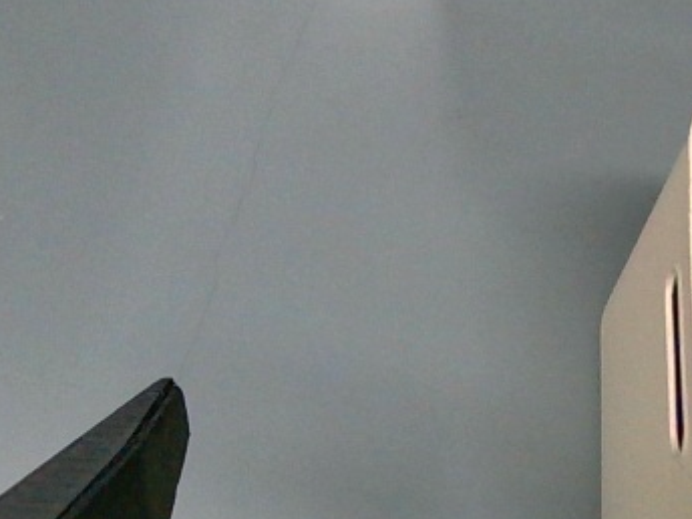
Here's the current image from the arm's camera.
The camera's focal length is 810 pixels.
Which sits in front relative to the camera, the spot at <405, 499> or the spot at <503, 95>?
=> The spot at <405, 499>.
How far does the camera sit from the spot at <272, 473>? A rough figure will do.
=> 0.53 meters.
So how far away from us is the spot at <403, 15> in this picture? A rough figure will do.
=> 0.68 meters.
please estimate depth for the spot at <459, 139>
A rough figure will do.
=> 0.62 meters.
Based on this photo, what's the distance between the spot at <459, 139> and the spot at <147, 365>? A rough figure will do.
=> 0.28 meters.
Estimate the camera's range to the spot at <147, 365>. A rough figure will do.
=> 0.56 meters.
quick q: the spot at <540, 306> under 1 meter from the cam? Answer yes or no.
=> Yes.
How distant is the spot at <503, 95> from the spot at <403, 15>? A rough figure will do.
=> 0.12 meters.
